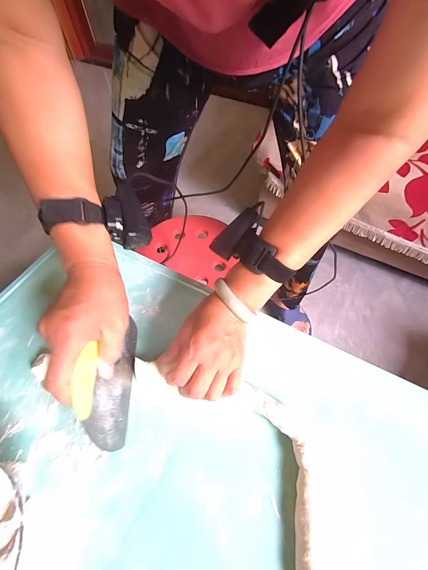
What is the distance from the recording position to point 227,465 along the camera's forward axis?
0.989ft

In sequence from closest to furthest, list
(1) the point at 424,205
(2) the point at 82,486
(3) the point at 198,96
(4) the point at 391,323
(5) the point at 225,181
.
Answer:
(2) the point at 82,486 < (3) the point at 198,96 < (1) the point at 424,205 < (4) the point at 391,323 < (5) the point at 225,181

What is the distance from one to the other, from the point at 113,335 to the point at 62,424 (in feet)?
0.529

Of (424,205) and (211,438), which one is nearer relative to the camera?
(211,438)

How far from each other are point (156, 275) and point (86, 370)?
0.686 feet

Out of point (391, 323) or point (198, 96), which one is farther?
point (391, 323)

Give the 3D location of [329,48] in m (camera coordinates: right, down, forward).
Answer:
(0.162, -0.331, 0.375)

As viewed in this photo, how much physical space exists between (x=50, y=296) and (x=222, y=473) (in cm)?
35.4

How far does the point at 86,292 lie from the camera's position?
9.93 inches

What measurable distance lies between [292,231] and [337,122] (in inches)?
4.31

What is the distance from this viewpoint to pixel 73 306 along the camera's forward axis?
0.783 ft

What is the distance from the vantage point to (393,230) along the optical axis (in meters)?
0.824

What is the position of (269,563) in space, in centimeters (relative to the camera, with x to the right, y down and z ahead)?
(5.4, 27.2, 26.1)

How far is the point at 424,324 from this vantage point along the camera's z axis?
0.938m

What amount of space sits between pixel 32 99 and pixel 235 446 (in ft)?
1.343

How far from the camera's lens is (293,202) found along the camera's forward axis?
280mm

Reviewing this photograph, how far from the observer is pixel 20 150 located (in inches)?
9.91

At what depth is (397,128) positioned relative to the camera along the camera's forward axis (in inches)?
8.37

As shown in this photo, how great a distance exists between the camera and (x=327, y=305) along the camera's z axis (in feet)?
3.225

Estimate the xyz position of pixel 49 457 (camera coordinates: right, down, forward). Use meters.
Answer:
(-0.192, 0.201, 0.313)

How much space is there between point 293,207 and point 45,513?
0.418m

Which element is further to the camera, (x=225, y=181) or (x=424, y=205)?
(x=225, y=181)

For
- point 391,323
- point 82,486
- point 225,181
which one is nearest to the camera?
point 82,486
